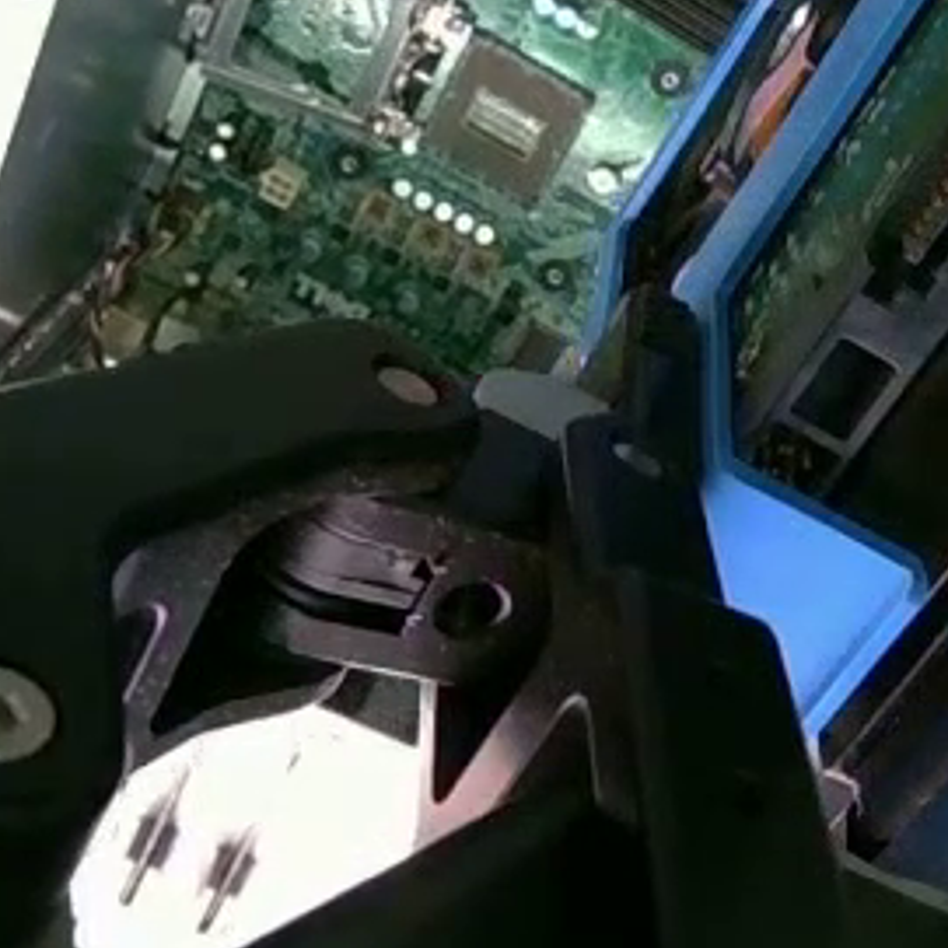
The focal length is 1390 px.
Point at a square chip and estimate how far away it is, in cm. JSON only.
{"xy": [505, 124], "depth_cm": 43.3}
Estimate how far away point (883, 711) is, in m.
0.137
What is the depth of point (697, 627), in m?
0.096
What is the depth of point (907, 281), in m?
0.129
